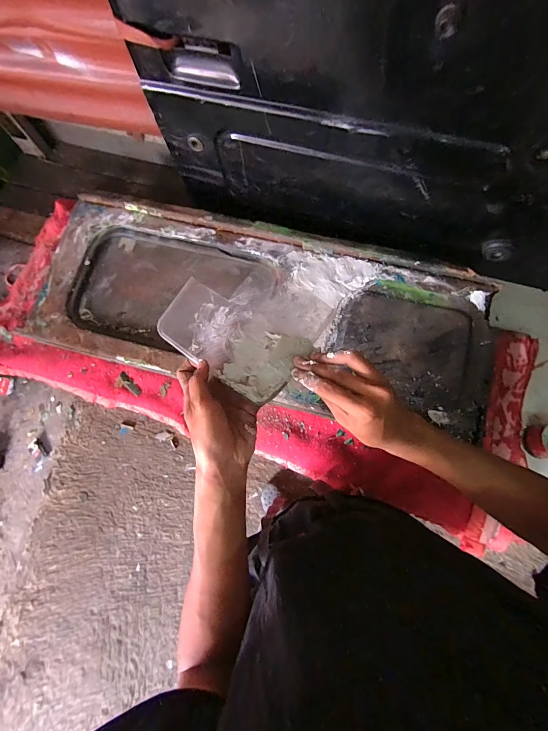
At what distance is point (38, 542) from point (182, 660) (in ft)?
4.402

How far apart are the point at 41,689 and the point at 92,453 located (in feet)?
2.653

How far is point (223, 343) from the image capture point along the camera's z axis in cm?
39.4

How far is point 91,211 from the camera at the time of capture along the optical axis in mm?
800

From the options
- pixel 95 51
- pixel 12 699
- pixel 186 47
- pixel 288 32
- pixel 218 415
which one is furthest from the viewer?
pixel 12 699

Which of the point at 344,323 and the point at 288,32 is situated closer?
the point at 288,32

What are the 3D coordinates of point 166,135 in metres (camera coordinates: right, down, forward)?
(-0.214, -0.457, 0.671)

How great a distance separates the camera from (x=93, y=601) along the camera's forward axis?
1261mm

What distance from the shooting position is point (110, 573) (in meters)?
1.290

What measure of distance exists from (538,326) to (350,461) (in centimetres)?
53.0

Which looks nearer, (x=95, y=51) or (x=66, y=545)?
(x=95, y=51)

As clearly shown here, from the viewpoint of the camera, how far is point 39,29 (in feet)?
2.044

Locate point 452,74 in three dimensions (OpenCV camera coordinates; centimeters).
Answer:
(23.1, -37.7, 43.6)

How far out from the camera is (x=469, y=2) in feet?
1.227

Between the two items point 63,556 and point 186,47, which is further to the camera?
point 63,556

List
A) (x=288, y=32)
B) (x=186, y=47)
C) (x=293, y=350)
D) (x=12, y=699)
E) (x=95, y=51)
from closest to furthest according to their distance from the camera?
(x=293, y=350)
(x=288, y=32)
(x=186, y=47)
(x=95, y=51)
(x=12, y=699)

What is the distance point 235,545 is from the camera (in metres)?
0.362

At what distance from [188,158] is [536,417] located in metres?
0.928

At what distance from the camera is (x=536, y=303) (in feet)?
2.508

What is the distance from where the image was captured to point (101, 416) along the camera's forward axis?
143.7 centimetres

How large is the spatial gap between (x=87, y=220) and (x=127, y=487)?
3.330ft

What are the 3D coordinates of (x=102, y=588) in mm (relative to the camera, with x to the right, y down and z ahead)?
(-648, 841, 1276)

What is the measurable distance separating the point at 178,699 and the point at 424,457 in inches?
12.15
